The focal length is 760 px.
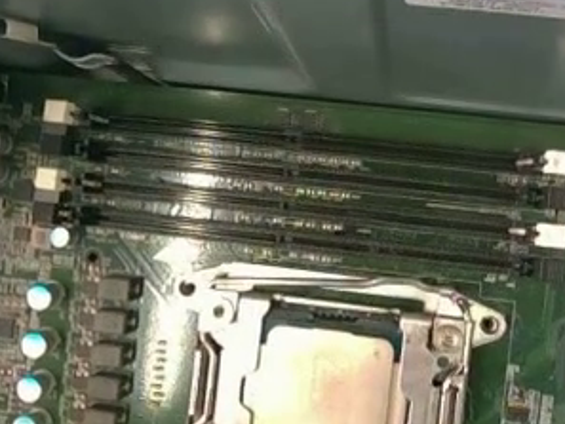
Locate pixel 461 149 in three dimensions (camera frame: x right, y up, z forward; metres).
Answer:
(0.055, 0.019, 0.227)

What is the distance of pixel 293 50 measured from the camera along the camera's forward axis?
18.4cm

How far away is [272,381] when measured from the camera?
0.23m

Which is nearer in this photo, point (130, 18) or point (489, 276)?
point (130, 18)

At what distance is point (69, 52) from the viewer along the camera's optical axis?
220 millimetres

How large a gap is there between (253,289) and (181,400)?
42 millimetres

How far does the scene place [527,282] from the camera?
0.23 metres

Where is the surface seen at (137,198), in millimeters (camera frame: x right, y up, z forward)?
(-45, 4, 243)

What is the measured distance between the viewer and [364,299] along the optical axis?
230 millimetres

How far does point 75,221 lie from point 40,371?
50 mm

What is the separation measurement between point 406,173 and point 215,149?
60mm

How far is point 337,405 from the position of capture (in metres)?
0.23

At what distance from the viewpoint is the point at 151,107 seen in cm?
24.4

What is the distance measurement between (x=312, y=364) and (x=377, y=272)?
3.4cm

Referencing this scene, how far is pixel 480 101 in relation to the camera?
20.3 centimetres

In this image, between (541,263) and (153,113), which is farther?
(153,113)
